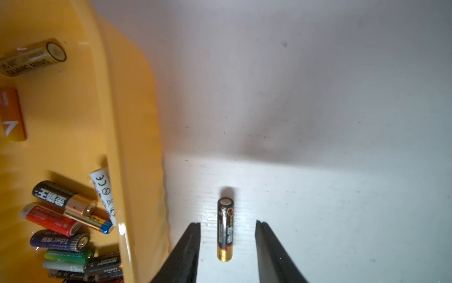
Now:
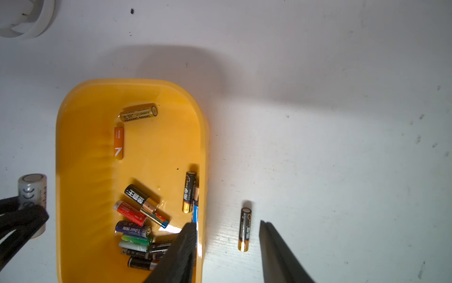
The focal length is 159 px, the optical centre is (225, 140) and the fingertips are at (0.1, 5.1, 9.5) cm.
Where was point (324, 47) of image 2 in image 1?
out of view
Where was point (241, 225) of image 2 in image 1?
[219, 225]
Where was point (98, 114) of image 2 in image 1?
out of view
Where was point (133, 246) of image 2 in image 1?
[63, 266]
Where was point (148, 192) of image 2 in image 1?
[75, 186]
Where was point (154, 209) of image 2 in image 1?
[85, 210]
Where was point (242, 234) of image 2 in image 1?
[222, 237]
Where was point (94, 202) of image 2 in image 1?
out of view
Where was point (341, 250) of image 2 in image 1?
[366, 244]
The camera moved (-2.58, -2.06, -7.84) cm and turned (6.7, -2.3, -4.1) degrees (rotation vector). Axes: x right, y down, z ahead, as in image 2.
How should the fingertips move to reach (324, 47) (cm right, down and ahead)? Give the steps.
Match in image 1: out of view, so can't triangulate
Estimated depth ≈ 19.3 cm
Right of the camera ≈ 12.1 cm
Down from the camera ≈ -10.6 cm
From the fingertips = (right, down, depth) - fingertips = (12.1, -10.6, 19.3) - (0.1, 5.1, 9.5) = (12.0, -15.7, 9.8) cm
Between the fingers? no
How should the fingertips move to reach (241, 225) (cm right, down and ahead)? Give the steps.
Match in image 1: (219, 225)
Lens distortion: small, but non-square pixels can throw off triangulation
Estimated depth ≈ 20.1 cm
Right of the camera ≈ 2.1 cm
Down from the camera ≈ 10.0 cm
From the fingertips = (right, down, depth) - fingertips = (2.1, 10.0, 20.1) - (0.1, 5.1, 9.5) = (2.0, 4.9, 10.6) cm
Between the fingers? no
